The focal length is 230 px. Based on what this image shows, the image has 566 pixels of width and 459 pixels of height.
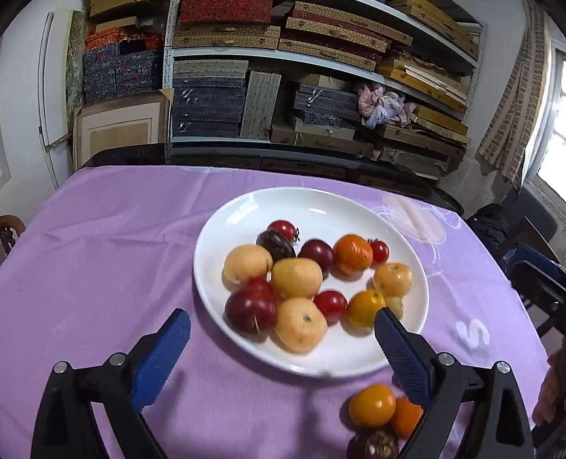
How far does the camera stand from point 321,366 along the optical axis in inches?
6.35

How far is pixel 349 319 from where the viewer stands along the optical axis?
19.7 cm

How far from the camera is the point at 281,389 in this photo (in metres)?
0.16

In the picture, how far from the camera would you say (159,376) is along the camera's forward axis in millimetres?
69

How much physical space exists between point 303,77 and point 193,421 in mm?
1410

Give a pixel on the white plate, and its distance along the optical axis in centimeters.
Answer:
[342,366], 16.3 centimeters

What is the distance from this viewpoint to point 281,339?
0.17m

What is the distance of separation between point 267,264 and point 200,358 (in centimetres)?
10.3

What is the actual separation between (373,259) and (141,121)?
48.83 inches

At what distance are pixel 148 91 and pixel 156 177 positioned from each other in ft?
3.42

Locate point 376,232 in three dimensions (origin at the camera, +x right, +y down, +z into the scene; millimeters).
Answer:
(129, 3, 305)

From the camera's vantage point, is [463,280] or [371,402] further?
[463,280]

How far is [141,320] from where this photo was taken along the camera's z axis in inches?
6.93

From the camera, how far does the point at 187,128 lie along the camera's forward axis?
1.15m

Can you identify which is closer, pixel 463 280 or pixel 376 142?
pixel 463 280

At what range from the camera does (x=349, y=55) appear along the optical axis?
0.94 meters

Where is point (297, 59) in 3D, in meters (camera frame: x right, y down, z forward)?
(0.072, -0.870, 0.961)

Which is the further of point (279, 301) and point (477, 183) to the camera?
point (477, 183)
